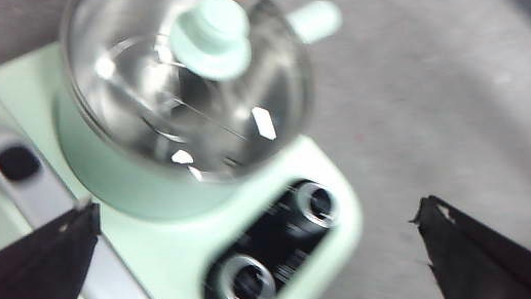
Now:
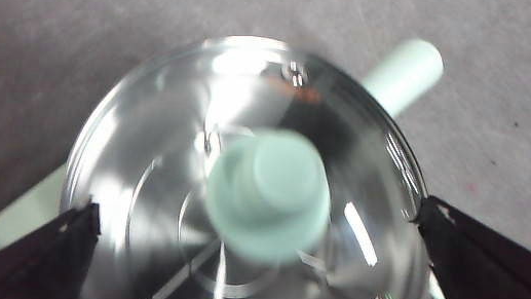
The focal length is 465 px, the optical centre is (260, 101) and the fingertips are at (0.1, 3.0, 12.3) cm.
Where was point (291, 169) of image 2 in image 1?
[229, 18]
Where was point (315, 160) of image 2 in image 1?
[244, 19]
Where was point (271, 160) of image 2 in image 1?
[216, 10]
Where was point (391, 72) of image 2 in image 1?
[301, 17]
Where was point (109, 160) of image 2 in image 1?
[97, 21]
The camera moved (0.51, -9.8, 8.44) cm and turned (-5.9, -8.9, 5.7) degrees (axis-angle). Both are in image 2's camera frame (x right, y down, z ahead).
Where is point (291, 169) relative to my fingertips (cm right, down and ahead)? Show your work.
Same point in image 1: (229, 18)
Lens distortion: small
Corrected for the turn = (229, 18) rotated by (5.9, 8.9, -5.7) degrees = (291, -33)
Parallax in y = -33 - 169 = -202 px
Pixels from centre = -33 - 101 = -134 px
Depth = (focal length * move down - pixels from centre * move ahead) / parallax = (465 * (-9.8) - (-134) * 8.44) / (-202) = (-4557 - (-1130.96)) / (-202) = -3426.04 / (-202) = 17.0 cm
Right of the camera = (x - centre x) * depth / focal length = (291 - 260) * 17.0 / 465 = 1.1 cm
Down from the camera = (y - centre y) * depth / focal length = (169 - 101) * 17.0 / 465 = 2.5 cm
From the fingertips = (right, down, depth) - fingertips = (1.1, 2.5, 17.0) - (0.1, 3.0, 12.3) = (1.0, -0.5, 4.7) cm
Is that point where the fingertips would close? no
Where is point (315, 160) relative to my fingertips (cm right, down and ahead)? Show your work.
Same point in image 1: (244, 19)
Lens distortion: small
Corrected for the turn = (244, 19) rotated by (5.9, 8.9, -5.7) degrees = (306, -34)
Parallax in y = -34 - 160 = -194 px
Pixels from centre = -34 - 101 = -135 px
Depth = (focal length * move down - pixels from centre * move ahead) / parallax = (465 * (-9.8) - (-135) * 8.44) / (-194) = (-4557 - (-1139.4)) / (-194) = -3417.6 / (-194) = 17.6 cm
Right of the camera = (x - centre x) * depth / focal length = (315 - 260) * 17.6 / 465 = 2.1 cm
Down from the camera = (y - centre y) * depth / focal length = (160 - 101) * 17.6 / 465 = 2.2 cm
From the fingertips = (right, down, depth) - fingertips = (2.1, 2.2, 17.6) - (0.1, 3.0, 12.3) = (2.0, -0.8, 5.3) cm
Is that point where the fingertips would close? no
